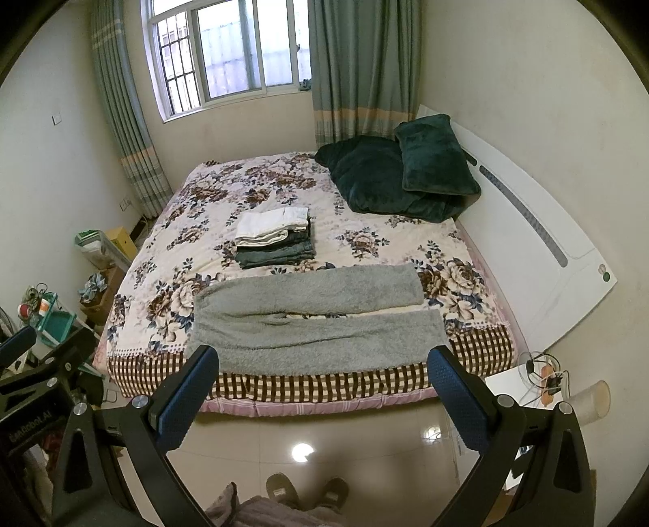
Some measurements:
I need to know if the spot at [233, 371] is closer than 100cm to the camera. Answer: Yes
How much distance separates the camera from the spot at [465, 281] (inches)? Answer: ~35.4in
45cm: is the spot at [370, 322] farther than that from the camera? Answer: Yes
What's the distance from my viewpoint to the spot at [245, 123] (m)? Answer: ~1.650m
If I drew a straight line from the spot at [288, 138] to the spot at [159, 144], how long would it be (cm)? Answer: ~120.0cm
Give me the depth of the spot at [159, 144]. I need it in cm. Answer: ~163.7cm
